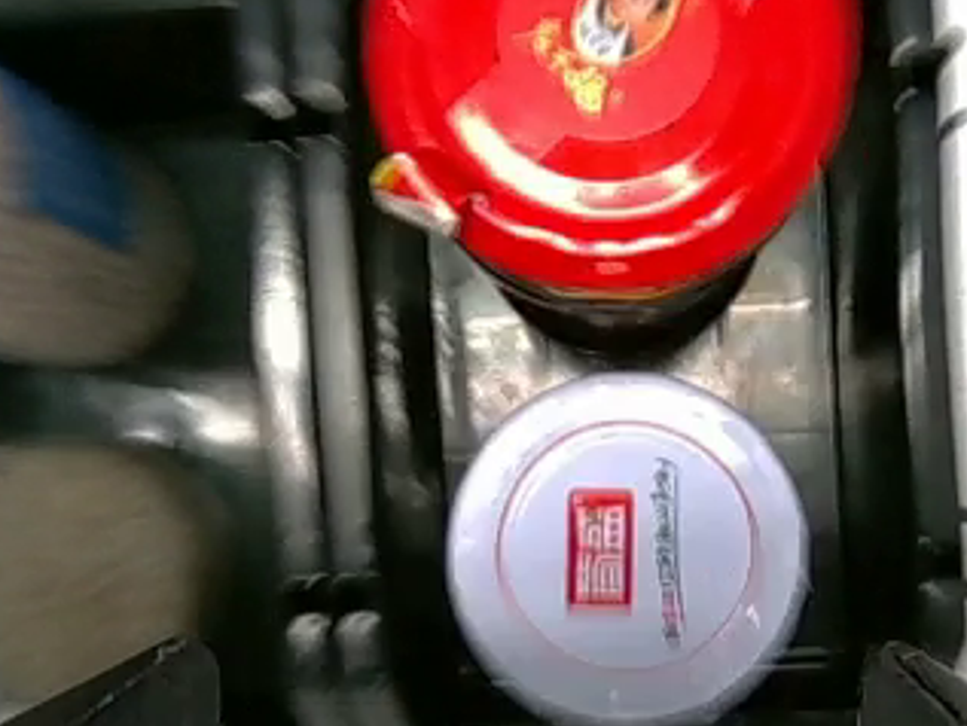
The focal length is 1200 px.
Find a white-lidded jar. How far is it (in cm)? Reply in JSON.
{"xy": [626, 535], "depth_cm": 21.1}
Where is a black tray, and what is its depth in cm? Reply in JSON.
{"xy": [327, 349], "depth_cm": 22.8}
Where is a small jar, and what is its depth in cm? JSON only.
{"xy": [611, 22], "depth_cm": 16.3}
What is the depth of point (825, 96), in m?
0.164
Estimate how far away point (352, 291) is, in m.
0.228
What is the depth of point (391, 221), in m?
0.231
